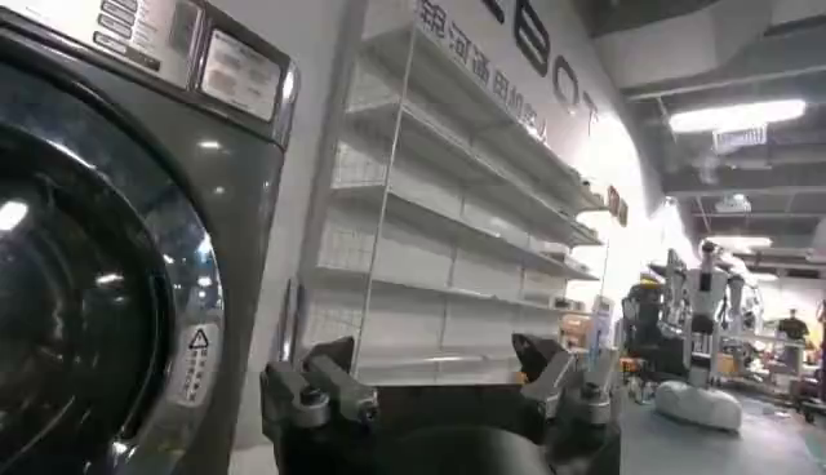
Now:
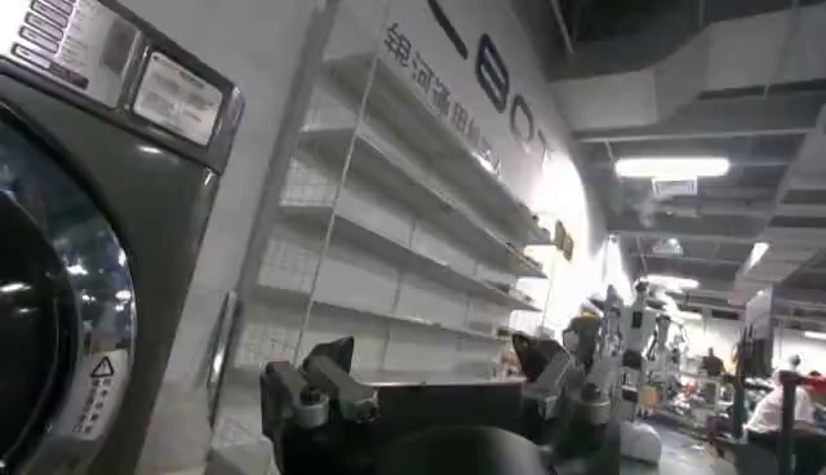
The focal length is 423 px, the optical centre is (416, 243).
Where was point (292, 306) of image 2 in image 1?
[352, 286]
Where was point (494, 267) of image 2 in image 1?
[548, 237]
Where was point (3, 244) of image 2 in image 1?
[104, 227]
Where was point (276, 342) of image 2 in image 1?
[340, 322]
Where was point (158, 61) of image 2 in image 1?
[219, 39]
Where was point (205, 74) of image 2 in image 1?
[262, 49]
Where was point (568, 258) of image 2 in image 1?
[623, 224]
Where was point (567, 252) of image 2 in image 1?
[622, 217]
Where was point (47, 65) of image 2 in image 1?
[124, 50]
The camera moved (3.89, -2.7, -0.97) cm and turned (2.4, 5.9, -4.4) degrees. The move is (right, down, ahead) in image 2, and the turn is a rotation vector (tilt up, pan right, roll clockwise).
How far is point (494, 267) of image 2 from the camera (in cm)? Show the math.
In image 1: (548, 237)
Lens distortion: small
Without the rotation = (548, 237) rotated by (-2.4, -5.9, 4.4) degrees = (501, 263)
Parallax in x = 501 - 494 = 7 px, too small to triangulate
Depth ≈ 275.0 cm
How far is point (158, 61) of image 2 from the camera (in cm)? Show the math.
In image 1: (219, 39)
Lens distortion: small
Without the rotation = (219, 39) rotated by (-2.4, -5.9, 4.4) degrees = (184, 34)
Parallax in y = 34 - 61 = -27 px
Pixels from centre = 34 - 243 = -209 px
Depth = (focal length × move down - pixels from centre × move ahead) / parallax = (423 × (-2.7) - (-209) × (-0.97)) / (-27) = (-1142.1 - 202.73) / (-27) = -1344.83 / (-27) = 49.8 cm
